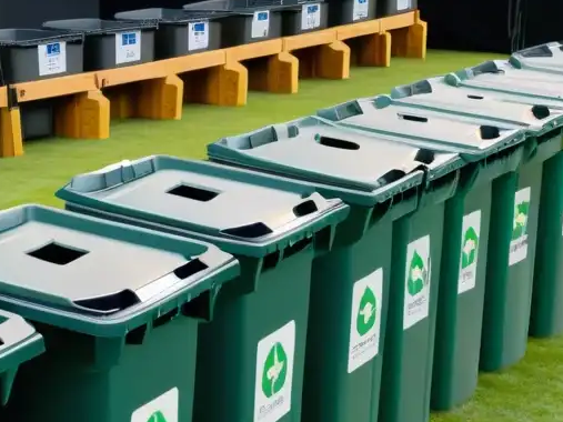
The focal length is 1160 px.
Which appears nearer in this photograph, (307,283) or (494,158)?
(307,283)

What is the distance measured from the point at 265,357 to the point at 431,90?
95.3 inches

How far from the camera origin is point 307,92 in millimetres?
10214

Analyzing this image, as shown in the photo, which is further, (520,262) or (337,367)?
(520,262)

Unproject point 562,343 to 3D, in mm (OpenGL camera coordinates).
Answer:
(1163, -548, -4970)

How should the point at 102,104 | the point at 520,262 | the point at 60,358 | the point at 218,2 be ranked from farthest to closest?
the point at 218,2 > the point at 102,104 > the point at 520,262 > the point at 60,358

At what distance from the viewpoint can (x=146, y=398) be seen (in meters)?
2.49

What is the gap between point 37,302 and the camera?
2366mm

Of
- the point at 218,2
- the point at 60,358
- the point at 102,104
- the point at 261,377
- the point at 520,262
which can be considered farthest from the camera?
the point at 218,2

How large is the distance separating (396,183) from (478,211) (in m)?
0.83

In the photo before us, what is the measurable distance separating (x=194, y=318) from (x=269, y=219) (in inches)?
18.8

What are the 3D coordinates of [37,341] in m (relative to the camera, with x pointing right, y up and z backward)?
(-0.46, -0.25, -2.18)

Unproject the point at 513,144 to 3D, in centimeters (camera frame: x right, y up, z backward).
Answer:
(82, 24, -417)

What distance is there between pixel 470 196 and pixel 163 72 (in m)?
5.13

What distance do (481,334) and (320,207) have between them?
5.41ft

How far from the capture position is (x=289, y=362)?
10.1ft

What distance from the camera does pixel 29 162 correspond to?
7.53 meters

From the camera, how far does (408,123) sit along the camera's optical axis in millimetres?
4323

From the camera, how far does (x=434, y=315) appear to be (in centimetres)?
393

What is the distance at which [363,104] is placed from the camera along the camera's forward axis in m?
4.60

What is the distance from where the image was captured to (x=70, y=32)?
7.95 m

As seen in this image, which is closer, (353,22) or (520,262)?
(520,262)

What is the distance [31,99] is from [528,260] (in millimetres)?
4222
